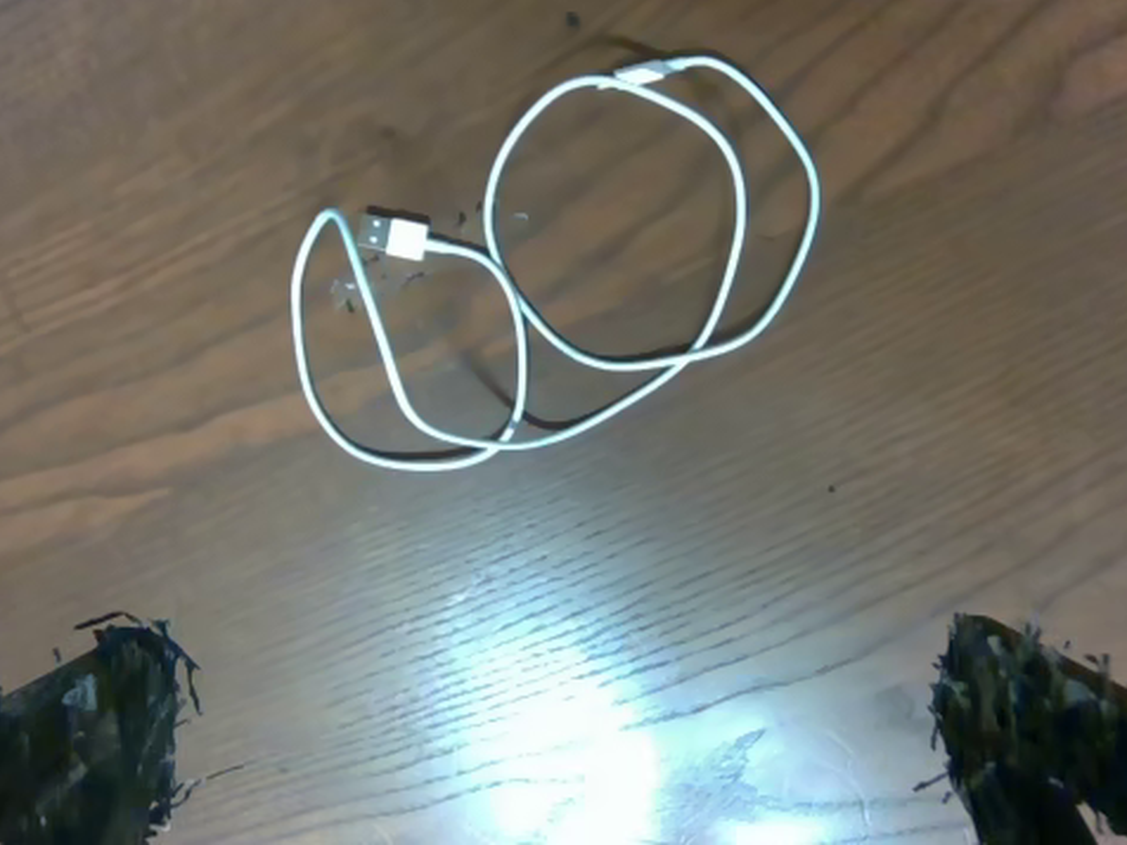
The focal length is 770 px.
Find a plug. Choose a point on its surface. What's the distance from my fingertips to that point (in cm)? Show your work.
Where the fingertips would meet: pixel (538, 697), depth ≈ 9.5 cm
Plug: pixel (391, 233), depth ≈ 28.9 cm
Forward = object depth - fingertip depth = 28.9 - 9.5 = 19.4 cm
Right of the fingertips ≈ -5.6 cm
Down from the fingertips ≈ -10.3 cm
Straight-line distance = sqrt(forward^2 + right^2 + down^2) = sqrt(19.4^2 + (-5.6)^2 + (-10.3)^2) = 22.7 cm
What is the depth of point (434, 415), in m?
0.30
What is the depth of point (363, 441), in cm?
30.6
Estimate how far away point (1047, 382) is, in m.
0.28
